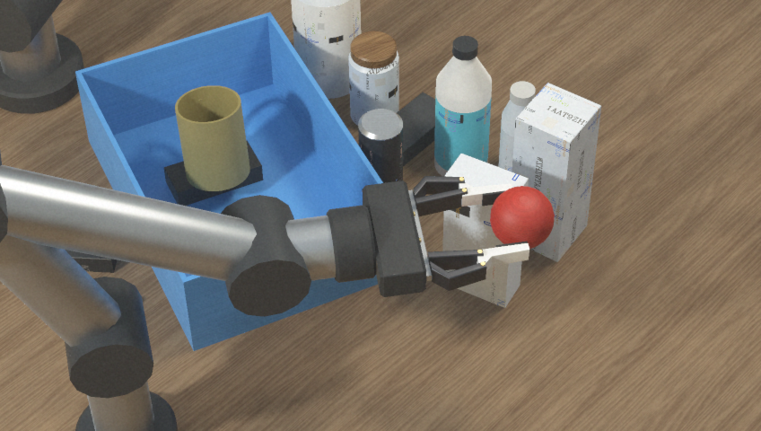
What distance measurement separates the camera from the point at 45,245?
1.490 metres

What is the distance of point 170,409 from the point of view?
175.6cm

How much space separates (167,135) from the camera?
82.26 inches

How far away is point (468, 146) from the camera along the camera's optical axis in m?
1.986

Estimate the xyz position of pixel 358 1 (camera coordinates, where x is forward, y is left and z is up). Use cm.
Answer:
(205.8, 2.8, 27.1)

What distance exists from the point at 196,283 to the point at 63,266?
273 millimetres

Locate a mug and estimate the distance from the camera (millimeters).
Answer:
(213, 137), 1916 millimeters

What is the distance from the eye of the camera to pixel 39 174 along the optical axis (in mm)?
1476

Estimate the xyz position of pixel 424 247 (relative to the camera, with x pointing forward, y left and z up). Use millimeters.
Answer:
(1624, -44, -32)

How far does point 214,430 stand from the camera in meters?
1.776

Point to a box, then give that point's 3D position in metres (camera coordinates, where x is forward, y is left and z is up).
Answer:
[558,160], at (1.821, -0.200, 0.062)

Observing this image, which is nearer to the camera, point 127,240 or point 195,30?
point 127,240

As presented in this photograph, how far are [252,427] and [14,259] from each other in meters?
0.407

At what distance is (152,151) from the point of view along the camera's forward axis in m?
2.070

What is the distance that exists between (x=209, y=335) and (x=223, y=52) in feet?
1.365

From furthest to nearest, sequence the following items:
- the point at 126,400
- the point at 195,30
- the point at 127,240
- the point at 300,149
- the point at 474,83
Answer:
1. the point at 195,30
2. the point at 300,149
3. the point at 474,83
4. the point at 126,400
5. the point at 127,240

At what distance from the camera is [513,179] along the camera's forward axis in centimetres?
178.0

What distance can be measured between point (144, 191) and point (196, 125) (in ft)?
0.519

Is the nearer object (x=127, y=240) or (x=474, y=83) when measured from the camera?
(x=127, y=240)
